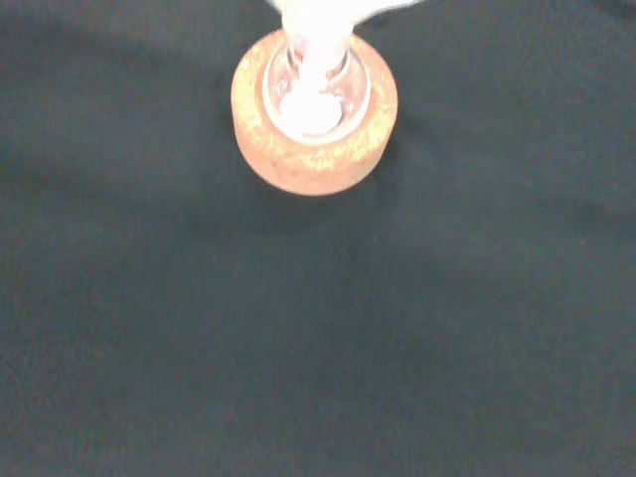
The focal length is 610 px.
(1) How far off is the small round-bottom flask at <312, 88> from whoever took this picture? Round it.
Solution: 26 centimetres
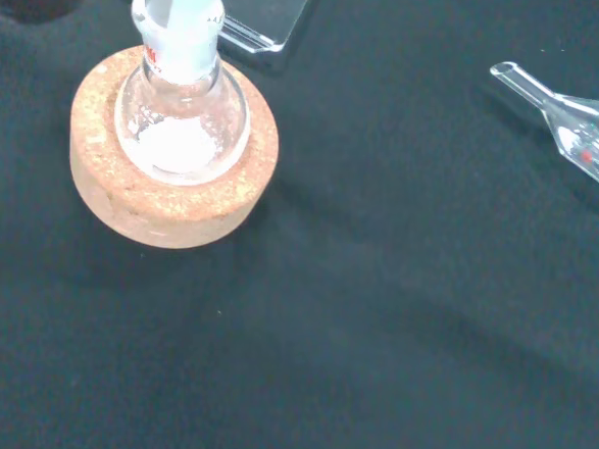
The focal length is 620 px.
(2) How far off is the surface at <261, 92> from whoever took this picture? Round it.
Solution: 29 centimetres
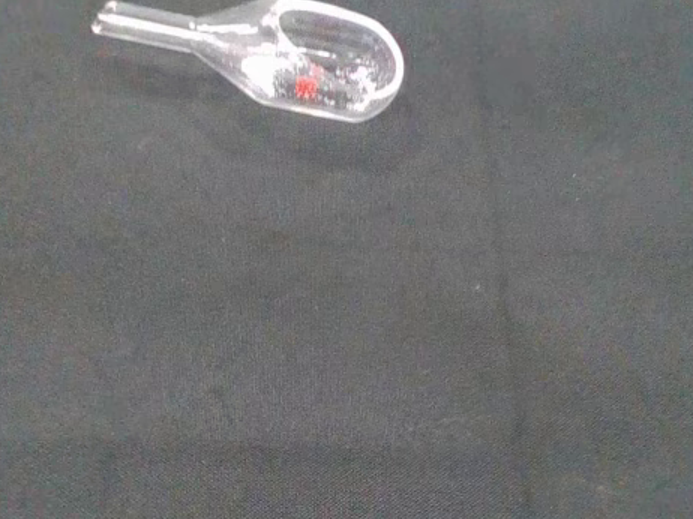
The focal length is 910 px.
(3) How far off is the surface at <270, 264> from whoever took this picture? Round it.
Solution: 29 centimetres
